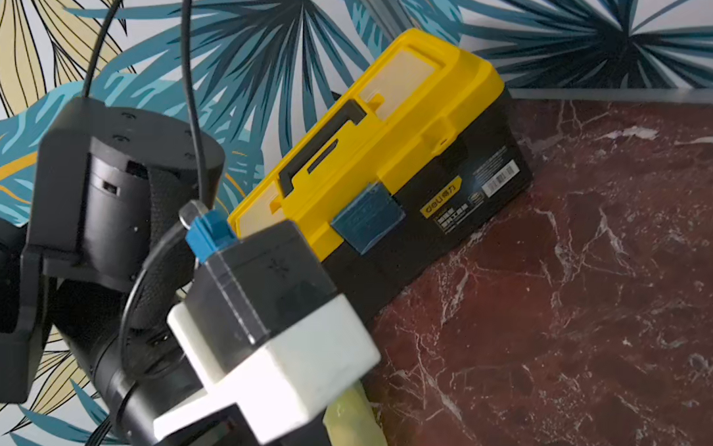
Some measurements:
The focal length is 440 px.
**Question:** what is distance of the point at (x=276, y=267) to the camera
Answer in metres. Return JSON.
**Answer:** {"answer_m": 0.108}

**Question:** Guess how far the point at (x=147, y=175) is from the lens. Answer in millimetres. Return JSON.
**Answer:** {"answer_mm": 165}

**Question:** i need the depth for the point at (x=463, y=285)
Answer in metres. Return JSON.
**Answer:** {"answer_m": 0.524}

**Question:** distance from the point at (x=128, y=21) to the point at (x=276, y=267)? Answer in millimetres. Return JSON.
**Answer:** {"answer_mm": 563}

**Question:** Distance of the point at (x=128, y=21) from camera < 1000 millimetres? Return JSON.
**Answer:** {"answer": true}

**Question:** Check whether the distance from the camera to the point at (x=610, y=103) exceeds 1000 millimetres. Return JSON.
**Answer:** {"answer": false}

